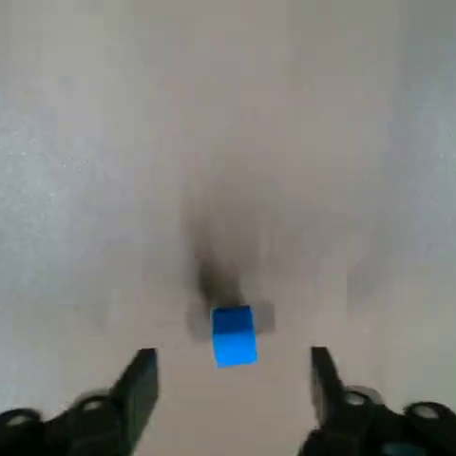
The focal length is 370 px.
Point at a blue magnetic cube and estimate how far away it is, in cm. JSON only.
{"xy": [233, 336], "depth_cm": 16.4}
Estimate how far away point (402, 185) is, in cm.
16.9
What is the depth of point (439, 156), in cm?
16.6
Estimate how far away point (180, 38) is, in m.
0.139
